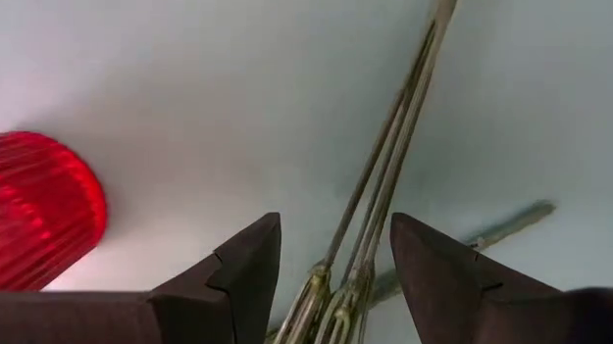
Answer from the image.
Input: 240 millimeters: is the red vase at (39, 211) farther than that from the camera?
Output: Nope.
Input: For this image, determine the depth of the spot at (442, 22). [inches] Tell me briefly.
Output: The spot at (442, 22) is at a depth of 4.2 inches.
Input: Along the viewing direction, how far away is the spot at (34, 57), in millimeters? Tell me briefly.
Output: The spot at (34, 57) is at a depth of 121 millimeters.
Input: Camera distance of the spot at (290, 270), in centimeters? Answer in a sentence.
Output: The z-distance from the camera to the spot at (290, 270) is 14.5 centimeters.
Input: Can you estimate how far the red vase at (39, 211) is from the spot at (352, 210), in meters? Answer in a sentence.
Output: In the real scene, the spot at (352, 210) and the red vase at (39, 211) are separated by 0.115 meters, point to point.
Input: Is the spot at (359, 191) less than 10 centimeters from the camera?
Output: Nope.
